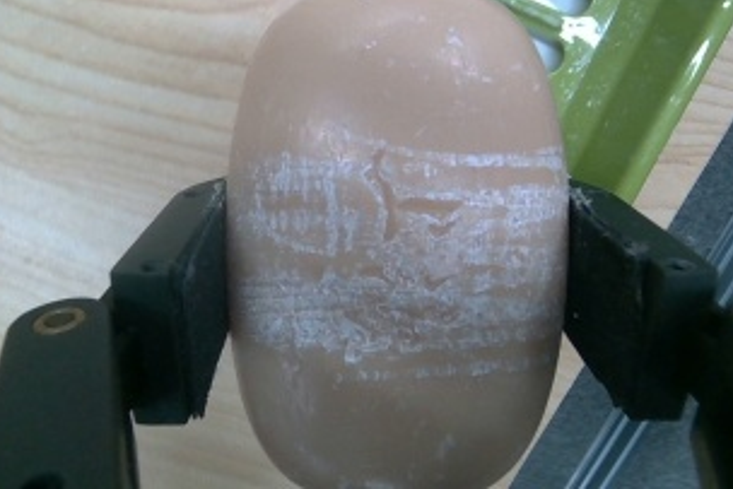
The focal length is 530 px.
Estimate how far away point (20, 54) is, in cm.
15.4
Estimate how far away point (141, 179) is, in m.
0.17
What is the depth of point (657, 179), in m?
0.18
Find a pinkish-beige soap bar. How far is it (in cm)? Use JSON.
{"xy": [394, 225], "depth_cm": 6.7}
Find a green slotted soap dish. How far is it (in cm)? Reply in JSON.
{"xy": [669, 20], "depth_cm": 14.2}
